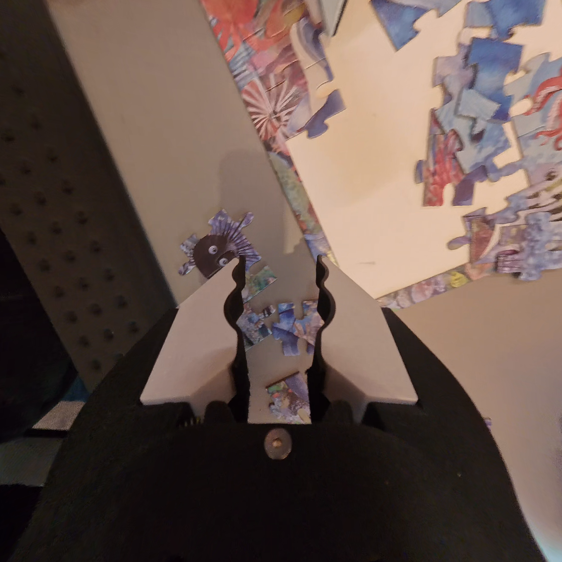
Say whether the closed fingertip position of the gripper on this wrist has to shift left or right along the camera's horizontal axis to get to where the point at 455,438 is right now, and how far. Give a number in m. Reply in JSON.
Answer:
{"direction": "right", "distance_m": 0.040}

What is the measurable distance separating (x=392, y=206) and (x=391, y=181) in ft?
0.057

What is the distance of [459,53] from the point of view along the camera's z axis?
0.503 feet

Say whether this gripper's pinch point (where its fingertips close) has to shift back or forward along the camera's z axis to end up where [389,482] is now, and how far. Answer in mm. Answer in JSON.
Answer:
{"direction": "back", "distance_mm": 108}

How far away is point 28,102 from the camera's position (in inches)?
6.07

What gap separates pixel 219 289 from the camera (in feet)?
0.332

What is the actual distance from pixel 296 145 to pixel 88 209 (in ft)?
0.507

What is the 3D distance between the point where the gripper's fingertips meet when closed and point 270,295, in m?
0.049

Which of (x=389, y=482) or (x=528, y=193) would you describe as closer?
(x=389, y=482)

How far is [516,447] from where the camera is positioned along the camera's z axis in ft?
0.671

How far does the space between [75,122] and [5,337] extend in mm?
180

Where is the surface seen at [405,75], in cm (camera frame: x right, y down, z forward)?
(8.4, -13.7, 15.8)

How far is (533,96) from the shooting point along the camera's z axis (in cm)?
15.5

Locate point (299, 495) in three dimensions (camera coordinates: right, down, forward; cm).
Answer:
(0.3, 3.9, 4.2)

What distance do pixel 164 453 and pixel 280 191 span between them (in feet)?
0.544

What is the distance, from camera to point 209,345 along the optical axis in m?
0.076

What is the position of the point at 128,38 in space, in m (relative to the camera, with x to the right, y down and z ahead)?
(-0.105, -0.167, 0.162)

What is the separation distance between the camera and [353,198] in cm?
17.5

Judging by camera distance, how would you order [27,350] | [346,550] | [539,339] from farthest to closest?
1. [27,350]
2. [539,339]
3. [346,550]

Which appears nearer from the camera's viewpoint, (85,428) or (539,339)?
(85,428)

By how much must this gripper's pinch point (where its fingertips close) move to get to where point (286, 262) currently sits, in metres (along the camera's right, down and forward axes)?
(0.004, 0.000, 0.034)

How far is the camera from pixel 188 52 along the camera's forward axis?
0.162 m

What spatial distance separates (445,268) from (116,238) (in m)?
0.246

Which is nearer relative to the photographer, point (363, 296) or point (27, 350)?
point (363, 296)

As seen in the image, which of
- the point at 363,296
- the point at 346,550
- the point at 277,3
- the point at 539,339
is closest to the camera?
the point at 346,550

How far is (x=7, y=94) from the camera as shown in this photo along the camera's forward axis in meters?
0.154

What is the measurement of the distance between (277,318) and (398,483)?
0.505ft
